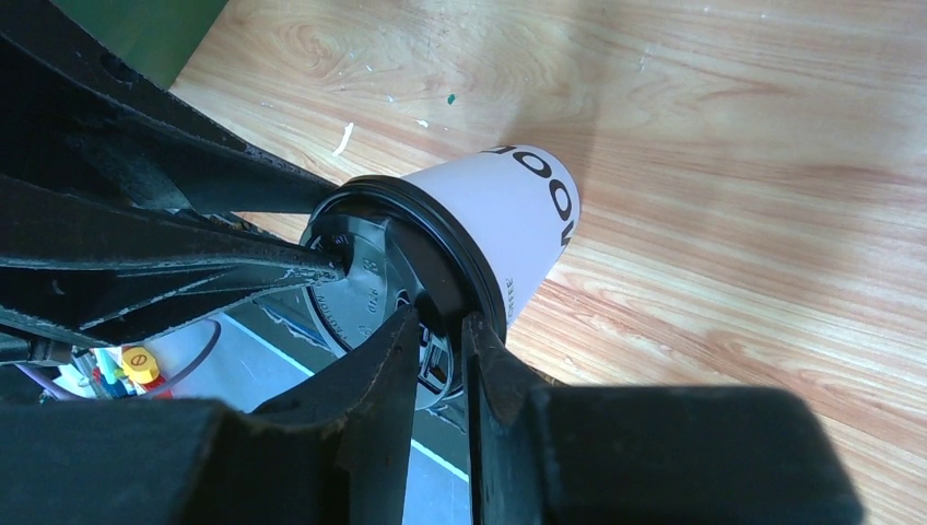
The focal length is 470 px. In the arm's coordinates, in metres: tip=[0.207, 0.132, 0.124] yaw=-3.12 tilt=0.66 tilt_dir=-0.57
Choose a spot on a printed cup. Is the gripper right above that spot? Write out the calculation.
Printed cup: pixel (513, 208)
Spot straight below the gripper: (440, 316)
Gap right in the image ~ -0.002 m
Gap up in the image ~ 0.017 m
Image right, in the arm's axes = (cos(yaw), sin(yaw)) = (cos(-3.12), sin(-3.12)) = (-1.000, -0.022)
Image up, in the arm's axes = (-sin(yaw), cos(yaw)) = (0.022, -1.000)
Move = gap right * image right + gap up * image up = -0.002 * (-1.000, -0.022) + 0.017 * (0.022, -1.000) = (0.002, -0.017) m
New position = tip + move = (0.207, 0.132) + (0.002, -0.017) = (0.209, 0.115) m
Distance to move = sqrt(0.002**2 + (-0.017)**2) = 0.017 m
Lined up (within 0.02 m)? 0.017 < 0.02, so yes
